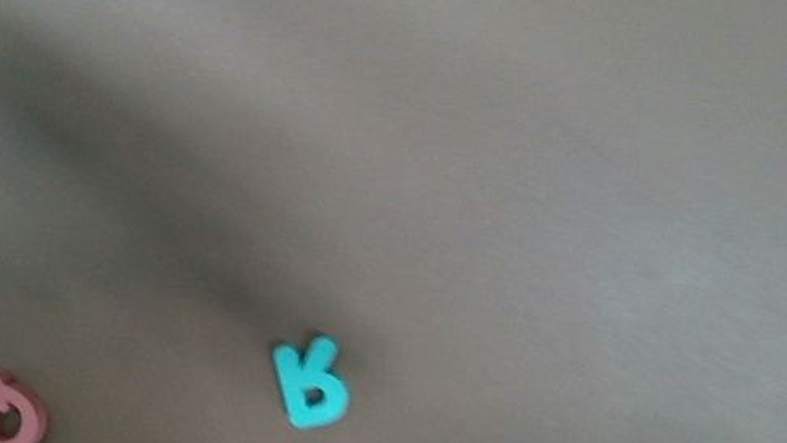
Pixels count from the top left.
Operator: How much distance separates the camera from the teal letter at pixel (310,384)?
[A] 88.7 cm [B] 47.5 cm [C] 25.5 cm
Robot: C
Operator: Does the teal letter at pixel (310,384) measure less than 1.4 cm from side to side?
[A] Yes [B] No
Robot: B
